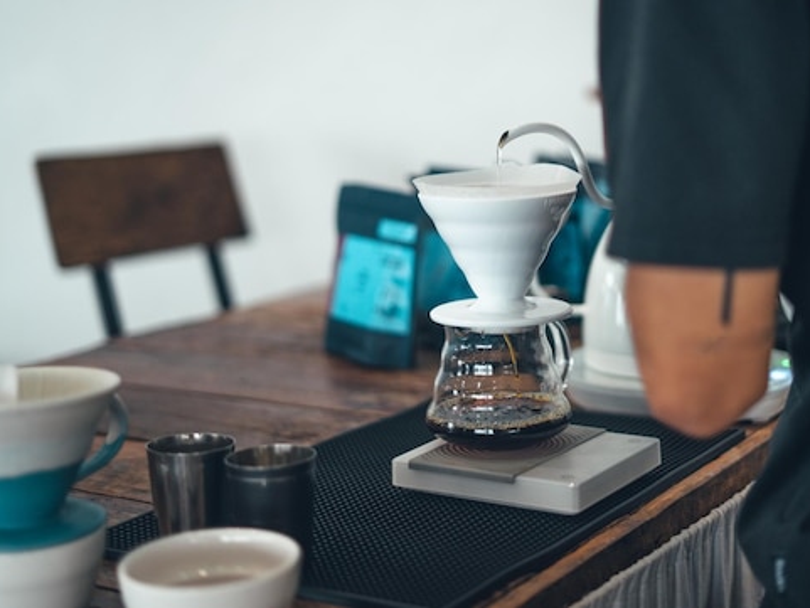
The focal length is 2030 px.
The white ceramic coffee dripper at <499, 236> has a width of 0.11 m.
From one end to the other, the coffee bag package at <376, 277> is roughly 0.16 m.
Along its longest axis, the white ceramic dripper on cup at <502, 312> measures 0.20 m.
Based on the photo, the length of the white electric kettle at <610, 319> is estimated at 0.31 m.
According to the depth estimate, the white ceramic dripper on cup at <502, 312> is 1.39 m from the camera.
